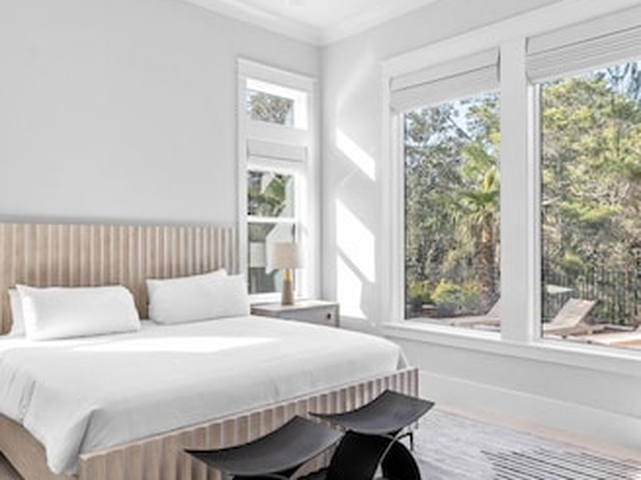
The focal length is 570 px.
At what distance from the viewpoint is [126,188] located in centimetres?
411

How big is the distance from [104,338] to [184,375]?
1089 mm

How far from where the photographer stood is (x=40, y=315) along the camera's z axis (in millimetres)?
3226

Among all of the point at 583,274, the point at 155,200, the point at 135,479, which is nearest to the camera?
the point at 135,479

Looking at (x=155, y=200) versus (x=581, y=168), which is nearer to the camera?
(x=581, y=168)

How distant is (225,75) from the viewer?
4674 millimetres

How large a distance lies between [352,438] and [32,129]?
276cm

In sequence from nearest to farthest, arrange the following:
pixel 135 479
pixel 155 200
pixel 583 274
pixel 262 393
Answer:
pixel 135 479 < pixel 262 393 < pixel 583 274 < pixel 155 200

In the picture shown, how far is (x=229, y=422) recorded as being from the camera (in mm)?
2318

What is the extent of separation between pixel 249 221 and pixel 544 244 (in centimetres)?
239

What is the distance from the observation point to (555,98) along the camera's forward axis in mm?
3722

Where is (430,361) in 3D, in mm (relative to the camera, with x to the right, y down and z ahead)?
(869, 959, 4397)

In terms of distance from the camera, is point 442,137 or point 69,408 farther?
point 442,137

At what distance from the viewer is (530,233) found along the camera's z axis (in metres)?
3.79

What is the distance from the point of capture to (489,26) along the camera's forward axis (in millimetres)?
3987

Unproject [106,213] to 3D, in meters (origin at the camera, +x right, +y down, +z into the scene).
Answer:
(-1.47, -0.18, 4.01)

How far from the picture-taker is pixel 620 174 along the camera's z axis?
3.40 meters

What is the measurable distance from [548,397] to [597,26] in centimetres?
234

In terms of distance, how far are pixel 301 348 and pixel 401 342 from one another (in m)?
1.99

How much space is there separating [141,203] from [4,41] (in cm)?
129

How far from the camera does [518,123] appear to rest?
3824mm

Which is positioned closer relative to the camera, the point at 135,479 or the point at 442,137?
the point at 135,479

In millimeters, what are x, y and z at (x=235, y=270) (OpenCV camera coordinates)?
(-680, 252, 4650)
